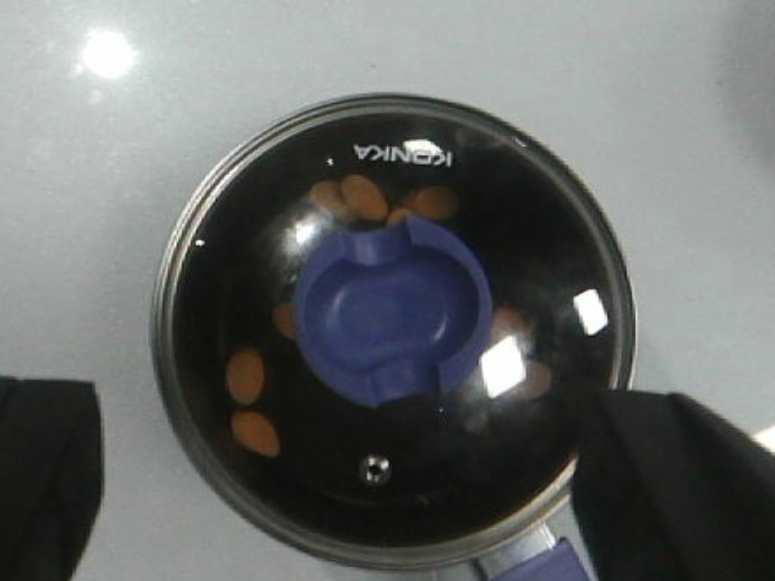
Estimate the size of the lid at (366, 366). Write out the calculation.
Physical size ≈ 16.7 cm
Edge pixels: (273, 534), (502, 124)
Size in pixels = √((502 - 273)² + (534 - 124)²) = 470 px
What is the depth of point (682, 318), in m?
0.388
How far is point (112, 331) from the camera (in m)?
0.402
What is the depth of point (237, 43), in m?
0.421
